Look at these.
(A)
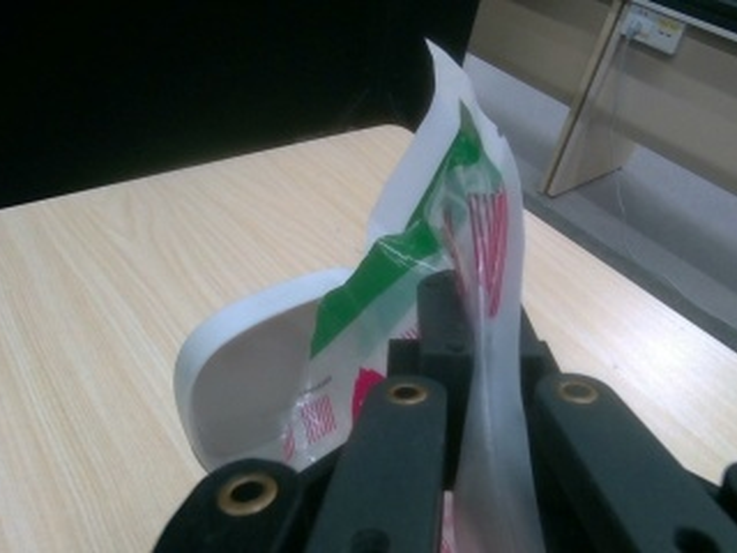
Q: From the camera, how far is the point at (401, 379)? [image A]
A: roughly 7.5 cm
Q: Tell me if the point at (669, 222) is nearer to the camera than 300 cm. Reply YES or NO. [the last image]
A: YES
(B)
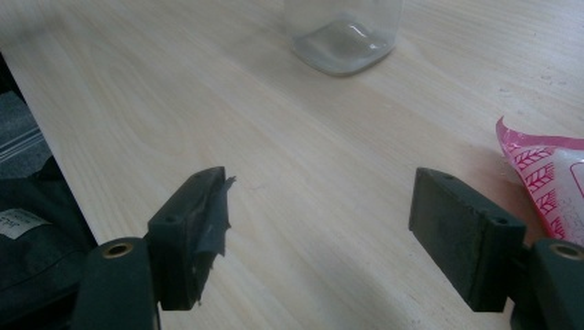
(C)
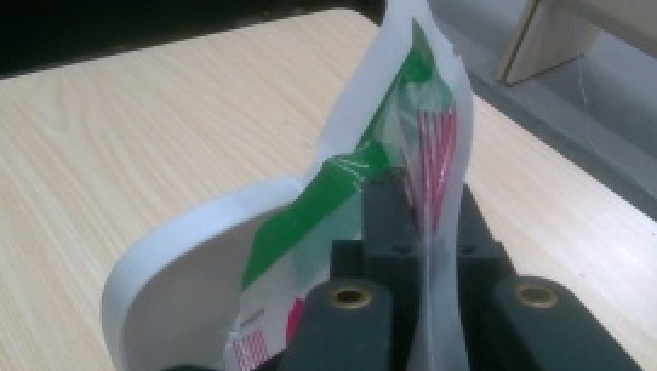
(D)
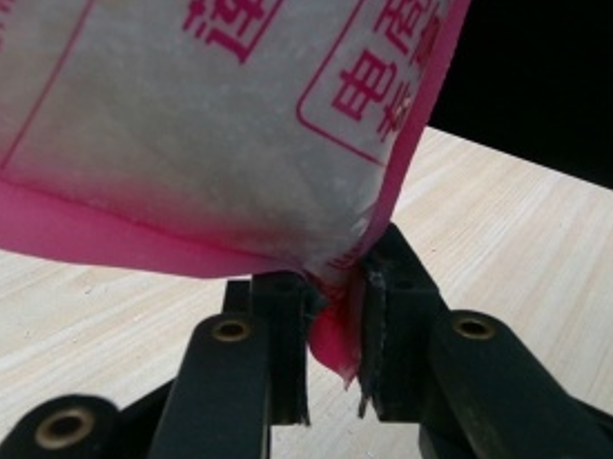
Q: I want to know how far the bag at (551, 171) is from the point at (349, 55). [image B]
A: roughly 15.1 cm
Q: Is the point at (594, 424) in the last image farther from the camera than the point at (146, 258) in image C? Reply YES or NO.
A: NO
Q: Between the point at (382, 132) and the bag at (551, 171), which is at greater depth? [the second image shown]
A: the point at (382, 132)
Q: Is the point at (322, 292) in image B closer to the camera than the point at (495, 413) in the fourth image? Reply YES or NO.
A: NO
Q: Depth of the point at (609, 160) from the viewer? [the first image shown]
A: roughly 193.7 cm
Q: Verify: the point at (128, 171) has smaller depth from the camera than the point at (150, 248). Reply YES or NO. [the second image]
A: NO
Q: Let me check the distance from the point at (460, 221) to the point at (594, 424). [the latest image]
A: roughly 20.4 cm
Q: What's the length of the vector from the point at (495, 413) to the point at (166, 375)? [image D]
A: roughly 12.1 cm
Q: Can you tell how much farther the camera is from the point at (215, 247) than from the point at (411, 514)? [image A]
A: roughly 37.6 cm
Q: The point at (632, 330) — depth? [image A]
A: roughly 41.8 cm
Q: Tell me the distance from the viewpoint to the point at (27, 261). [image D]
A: roughly 18.9 cm
